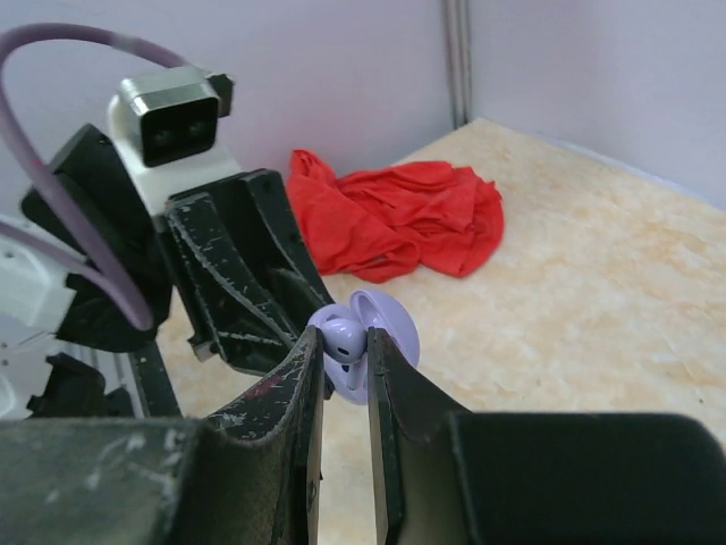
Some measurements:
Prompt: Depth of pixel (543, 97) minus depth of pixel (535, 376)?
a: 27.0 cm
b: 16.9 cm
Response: a: 27.0 cm

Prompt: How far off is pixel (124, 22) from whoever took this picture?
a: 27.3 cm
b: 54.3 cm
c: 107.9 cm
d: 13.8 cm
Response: b: 54.3 cm

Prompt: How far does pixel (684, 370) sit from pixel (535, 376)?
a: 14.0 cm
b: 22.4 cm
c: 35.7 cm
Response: a: 14.0 cm

